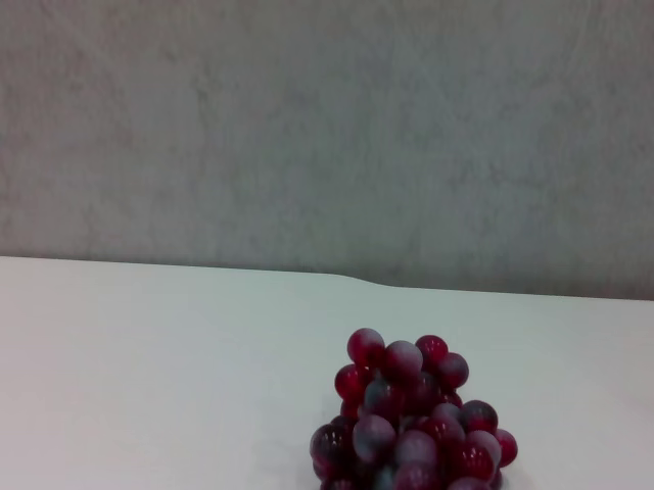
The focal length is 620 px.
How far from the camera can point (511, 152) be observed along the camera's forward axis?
54.6 centimetres

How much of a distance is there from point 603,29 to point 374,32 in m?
0.188

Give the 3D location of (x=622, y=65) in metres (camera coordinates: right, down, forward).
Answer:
(0.253, -0.152, 0.525)

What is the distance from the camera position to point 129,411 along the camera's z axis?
1.128ft

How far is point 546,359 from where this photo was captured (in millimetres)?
446

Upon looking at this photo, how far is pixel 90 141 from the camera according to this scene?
1.707 feet

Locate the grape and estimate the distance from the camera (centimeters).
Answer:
(414, 423), 27.8 centimeters

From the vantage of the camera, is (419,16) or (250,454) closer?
(250,454)

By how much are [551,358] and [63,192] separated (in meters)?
0.414

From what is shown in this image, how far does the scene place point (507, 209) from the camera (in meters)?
0.566

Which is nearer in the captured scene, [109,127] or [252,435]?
[252,435]

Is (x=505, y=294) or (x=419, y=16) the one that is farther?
(x=505, y=294)

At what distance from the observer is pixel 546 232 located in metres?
0.576

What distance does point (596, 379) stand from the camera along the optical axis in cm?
42.5

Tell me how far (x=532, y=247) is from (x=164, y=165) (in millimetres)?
341

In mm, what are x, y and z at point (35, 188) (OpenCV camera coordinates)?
(-242, -51, 533)

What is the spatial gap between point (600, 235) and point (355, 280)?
231 millimetres

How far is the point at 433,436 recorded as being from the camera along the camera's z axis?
0.854 feet
